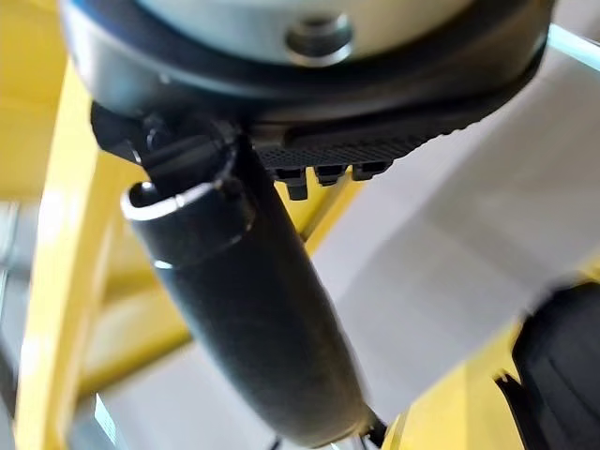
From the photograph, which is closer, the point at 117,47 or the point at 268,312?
the point at 117,47

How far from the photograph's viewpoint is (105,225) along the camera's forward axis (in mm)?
163

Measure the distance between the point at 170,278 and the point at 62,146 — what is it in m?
0.150

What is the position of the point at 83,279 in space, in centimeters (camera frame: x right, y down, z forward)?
(-13.5, 2.8, 17.8)

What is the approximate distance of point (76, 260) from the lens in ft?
0.550

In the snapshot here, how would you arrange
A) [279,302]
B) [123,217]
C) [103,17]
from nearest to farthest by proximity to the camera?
[103,17] → [279,302] → [123,217]

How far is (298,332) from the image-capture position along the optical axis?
0.070 m

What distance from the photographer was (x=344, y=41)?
45mm

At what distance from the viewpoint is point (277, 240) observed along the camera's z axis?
6.3 centimetres

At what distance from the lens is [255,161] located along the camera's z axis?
0.058 m

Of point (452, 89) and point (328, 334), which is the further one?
point (328, 334)

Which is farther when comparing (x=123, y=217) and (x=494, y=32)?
(x=123, y=217)

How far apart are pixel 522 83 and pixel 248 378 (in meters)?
0.093

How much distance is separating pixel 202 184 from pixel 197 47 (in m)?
0.022

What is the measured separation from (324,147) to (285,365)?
56 millimetres

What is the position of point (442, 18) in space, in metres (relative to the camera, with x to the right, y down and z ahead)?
(0.024, -0.036, 0.047)

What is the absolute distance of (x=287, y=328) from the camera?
0.068 m

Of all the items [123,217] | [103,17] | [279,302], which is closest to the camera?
[103,17]

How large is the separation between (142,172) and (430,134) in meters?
0.144

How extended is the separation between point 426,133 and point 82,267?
0.198 metres

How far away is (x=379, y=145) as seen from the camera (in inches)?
2.72

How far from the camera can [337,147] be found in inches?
2.67

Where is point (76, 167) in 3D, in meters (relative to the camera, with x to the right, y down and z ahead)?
(-0.118, -0.036, 0.150)
